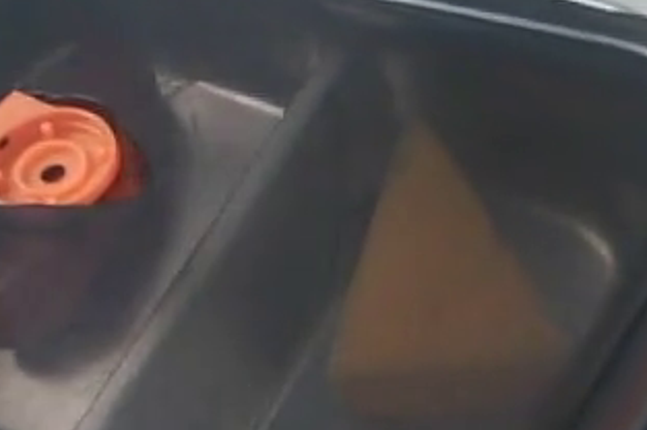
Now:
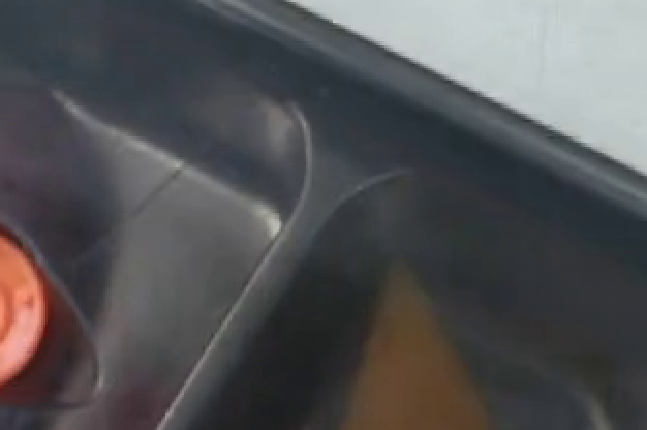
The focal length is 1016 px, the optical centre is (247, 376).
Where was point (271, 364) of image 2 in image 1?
[306, 186]
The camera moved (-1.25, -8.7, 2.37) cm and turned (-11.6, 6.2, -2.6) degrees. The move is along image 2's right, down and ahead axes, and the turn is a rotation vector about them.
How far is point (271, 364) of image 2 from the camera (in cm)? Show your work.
Same point in image 1: (306, 186)
Lens distortion: small
Without the rotation = (306, 186) rotated by (11.6, -6.2, 2.6) degrees = (210, -38)
Parallax in y = -38 - 364 = -402 px
Pixels from centre = -38 - 376 = -414 px
Depth = (focal length · move down - pixels from centre · move ahead) / parallax = (1016 · (-8.7) - (-414) · 2.37) / (-402) = (-8839.2 - (-981.18)) / (-402) = -7858.02 / (-402) = 19.5 cm
